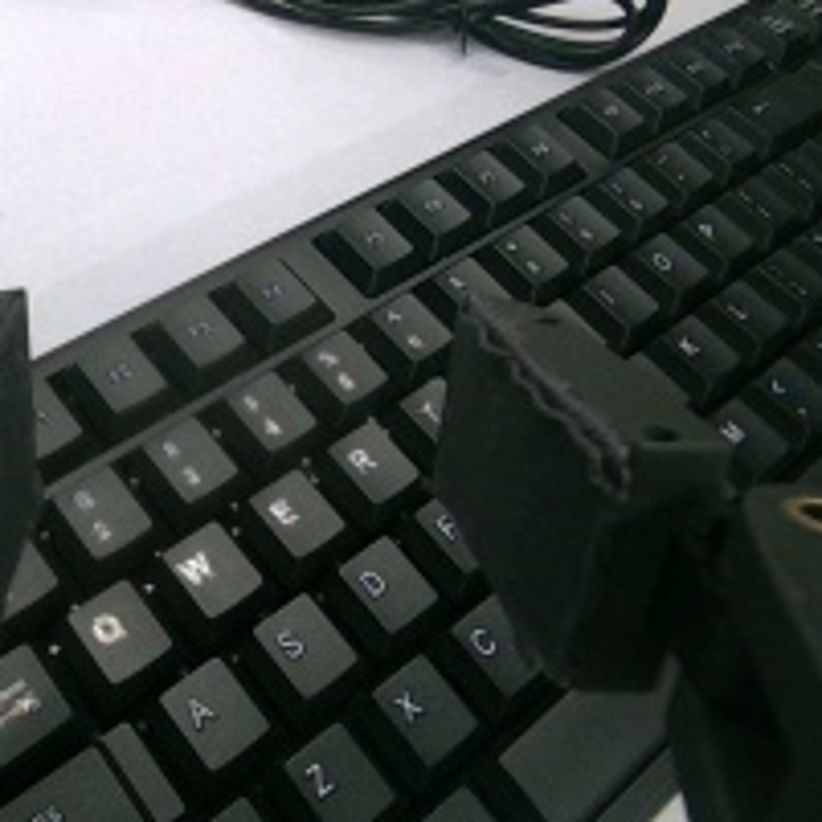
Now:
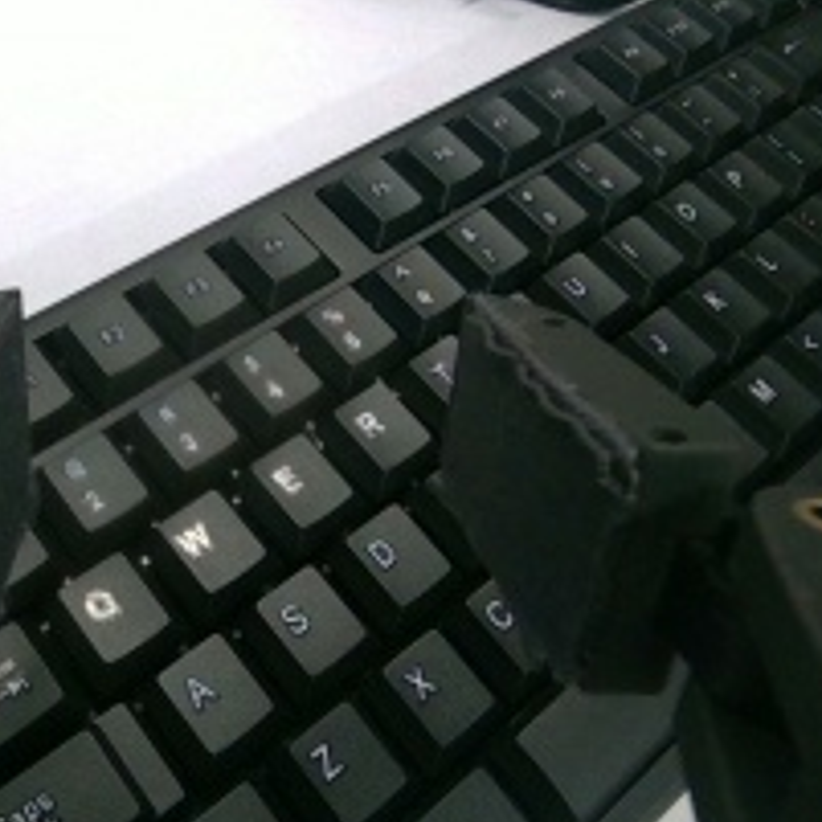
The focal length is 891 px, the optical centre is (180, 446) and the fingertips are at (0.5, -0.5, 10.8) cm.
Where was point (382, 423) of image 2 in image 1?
[373, 459]
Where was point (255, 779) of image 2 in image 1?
[252, 794]
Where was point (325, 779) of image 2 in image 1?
[318, 795]
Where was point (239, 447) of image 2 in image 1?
[238, 481]
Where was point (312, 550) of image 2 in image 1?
[307, 579]
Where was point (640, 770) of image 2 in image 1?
[617, 791]
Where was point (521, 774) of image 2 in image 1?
[503, 794]
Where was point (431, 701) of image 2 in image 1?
[418, 723]
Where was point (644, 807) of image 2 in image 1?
out of view
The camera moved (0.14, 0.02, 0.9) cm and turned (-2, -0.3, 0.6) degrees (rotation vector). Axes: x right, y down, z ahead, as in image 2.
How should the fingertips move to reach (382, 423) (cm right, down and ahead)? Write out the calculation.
Same point in image 1: (373, 459)
Lens distortion: small
With the camera's turn undone = (373, 459) rotated by (2, 0.3, -0.6) degrees = (378, 426)
Disparity in x = 378 - 382 = -4 px, too small to triangulate
Depth: about 15.4 cm
Right of the camera = (x - centre x) * depth / focal length = (382 - 180) * 15.4 / 891 = 3.5 cm
Down from the camera = (y - centre y) * depth / focal length = (423 - 446) * 15.4 / 891 = -0.4 cm
From the fingertips = (right, down, depth) - fingertips = (3.5, -0.4, 15.4) - (0.5, -0.5, 10.8) = (3.0, 0.1, 4.6) cm
Would closing now pinch that exact spot? no
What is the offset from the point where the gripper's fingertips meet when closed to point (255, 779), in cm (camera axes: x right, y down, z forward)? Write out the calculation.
Same point in image 1: (252, 794)
Lens distortion: small
With the camera's turn undone = (252, 794) rotated by (2, 0.3, -0.6) degrees = (259, 758)
Disparity in y = 758 - 779 = -21 px
Pixels from centre = 758 - 446 = 312 px
Depth = (focal length * move down - pixels from centre * move ahead) / disparity = (891 * 0.02 - 312 * 0.9) / (-21) = (17.82 - 280.8) / (-21) = -262.98 / (-21) = 12.5 cm
Right of the camera = (x - centre x) * depth / focal length = (255 - 180) * 12.5 / 891 = 1.1 cm
Down from the camera = (y - centre y) * depth / focal length = (779 - 446) * 12.5 / 891 = 4.7 cm
From the fingertips = (right, down, depth) - fingertips = (1.1, 4.7, 12.5) - (0.5, -0.5, 10.8) = (0.6, 5.2, 1.7) cm
Would closing now pinch that exact spot? no
